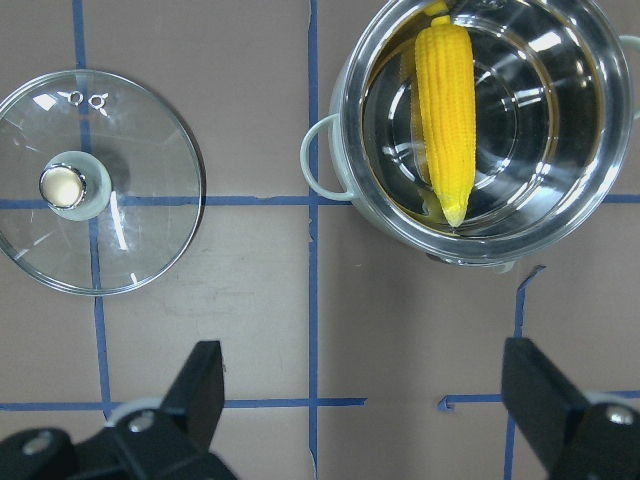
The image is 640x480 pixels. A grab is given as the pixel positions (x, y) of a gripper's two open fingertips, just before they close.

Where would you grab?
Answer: [[45, 156], [110, 212]]

